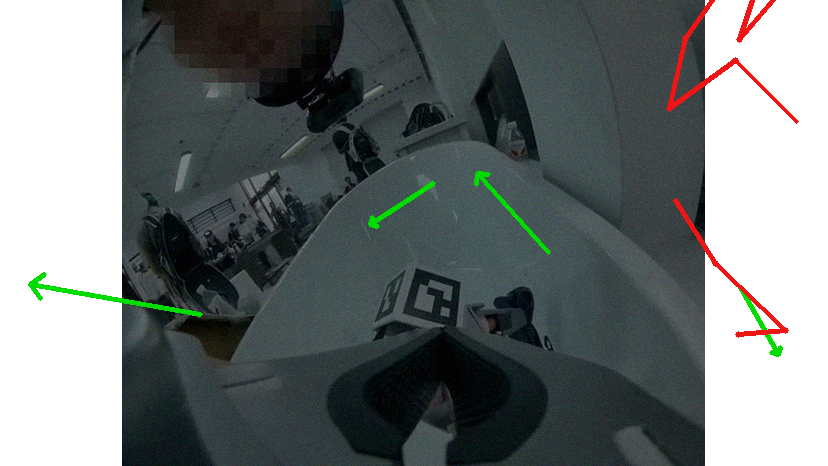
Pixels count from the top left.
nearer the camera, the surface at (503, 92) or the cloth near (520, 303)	The cloth near (520, 303)
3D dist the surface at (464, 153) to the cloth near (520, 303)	62 cm
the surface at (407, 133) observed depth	143 cm
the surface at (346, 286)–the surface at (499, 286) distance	53 cm
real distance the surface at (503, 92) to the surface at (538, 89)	87 cm
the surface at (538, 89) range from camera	18 cm
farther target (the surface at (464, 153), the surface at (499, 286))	The surface at (464, 153)
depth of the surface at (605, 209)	13 cm
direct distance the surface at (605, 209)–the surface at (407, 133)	156 cm
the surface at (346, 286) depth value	59 cm
